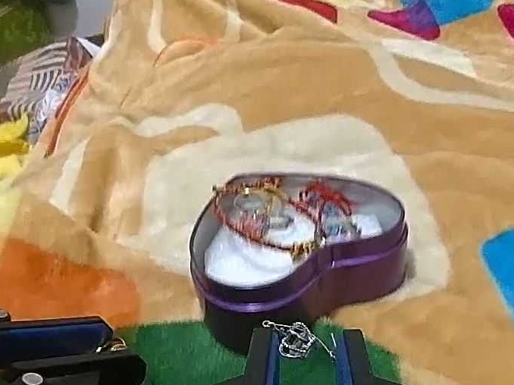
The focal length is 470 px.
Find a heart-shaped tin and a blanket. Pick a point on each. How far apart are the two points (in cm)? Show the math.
Heart-shaped tin: pixel (352, 260), depth ≈ 19.7 cm
Blanket: pixel (466, 123), depth ≈ 30.8 cm
Offset across the image ≈ 12.9 cm
Depth offset = 30.8 − 19.7 = 11.1 cm
Total distance = √(offset across the image² + depth offset²) = √(12.9² + 11.1²) = 17.0 cm
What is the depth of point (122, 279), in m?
0.240
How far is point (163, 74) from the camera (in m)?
0.536
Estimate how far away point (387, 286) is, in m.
0.210
